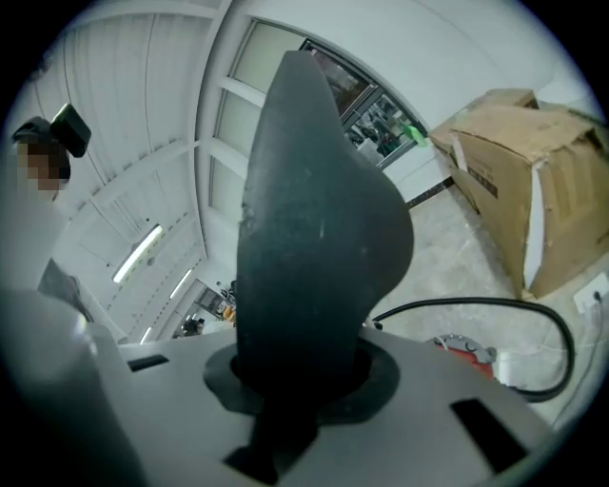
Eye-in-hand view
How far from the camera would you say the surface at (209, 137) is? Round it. 1.6 m from the camera.
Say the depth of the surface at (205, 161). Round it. Depth: 1.9 m.
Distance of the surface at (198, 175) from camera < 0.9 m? No.
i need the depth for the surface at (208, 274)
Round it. About 5.0 m from the camera.
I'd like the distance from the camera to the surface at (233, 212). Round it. I'd say 2.8 m.
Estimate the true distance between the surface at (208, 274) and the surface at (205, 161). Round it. 4.6 m
